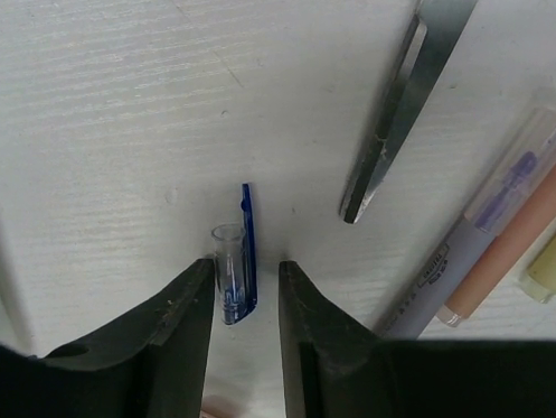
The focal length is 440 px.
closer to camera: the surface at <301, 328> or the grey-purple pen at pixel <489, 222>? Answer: The surface at <301, 328> is nearer.
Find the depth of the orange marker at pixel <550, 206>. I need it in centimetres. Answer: Roughly 13.3 centimetres from the viewpoint.
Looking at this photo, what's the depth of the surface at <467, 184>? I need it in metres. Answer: Close to 0.139 metres.
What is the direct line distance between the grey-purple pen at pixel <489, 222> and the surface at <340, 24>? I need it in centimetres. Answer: 7.4 centimetres or so.
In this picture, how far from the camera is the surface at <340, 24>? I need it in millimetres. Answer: 118 millimetres.
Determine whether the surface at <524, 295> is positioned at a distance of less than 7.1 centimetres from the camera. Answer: no
